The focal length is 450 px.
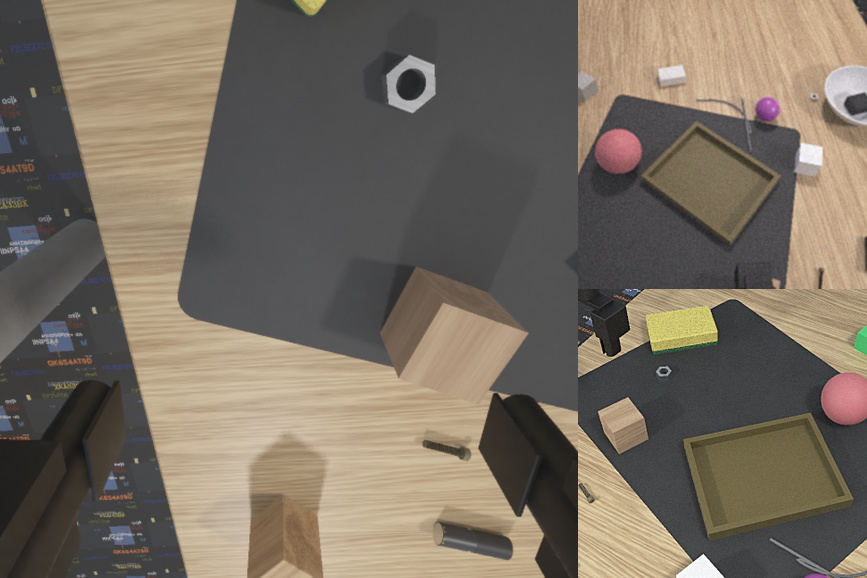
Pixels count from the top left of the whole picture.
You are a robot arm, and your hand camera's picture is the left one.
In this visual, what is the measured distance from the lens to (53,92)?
0.767 metres

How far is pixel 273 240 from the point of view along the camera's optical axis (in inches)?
8.90

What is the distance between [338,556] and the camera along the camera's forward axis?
327 mm

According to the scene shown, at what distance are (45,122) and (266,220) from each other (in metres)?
0.756

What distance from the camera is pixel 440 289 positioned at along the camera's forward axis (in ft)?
0.697

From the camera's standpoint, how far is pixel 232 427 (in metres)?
0.276

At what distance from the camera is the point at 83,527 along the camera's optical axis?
1222mm

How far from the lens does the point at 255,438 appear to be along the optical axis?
280mm

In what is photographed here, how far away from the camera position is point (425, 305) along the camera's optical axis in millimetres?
210

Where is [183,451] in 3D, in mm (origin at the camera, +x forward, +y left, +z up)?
(284, 67, -103)

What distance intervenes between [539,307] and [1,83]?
2.927 ft

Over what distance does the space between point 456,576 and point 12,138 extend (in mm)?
915

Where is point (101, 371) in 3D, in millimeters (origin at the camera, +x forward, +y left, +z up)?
(1011, 430, -190)

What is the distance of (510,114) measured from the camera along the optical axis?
0.205 metres

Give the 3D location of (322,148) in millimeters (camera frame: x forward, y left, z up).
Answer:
(208, -15, 64)

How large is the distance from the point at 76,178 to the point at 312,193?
0.755m

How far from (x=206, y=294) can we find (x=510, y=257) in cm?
15.7
